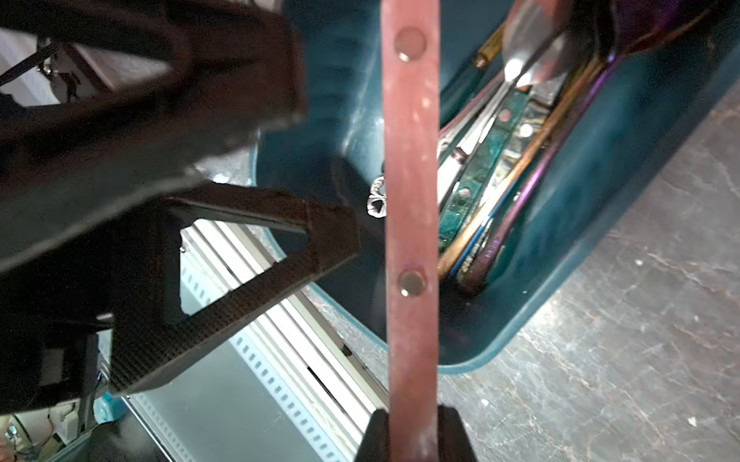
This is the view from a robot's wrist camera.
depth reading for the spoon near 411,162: 7.3 cm
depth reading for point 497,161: 18.3 cm
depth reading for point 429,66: 7.0 cm
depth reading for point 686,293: 16.5 cm
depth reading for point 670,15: 11.1 cm
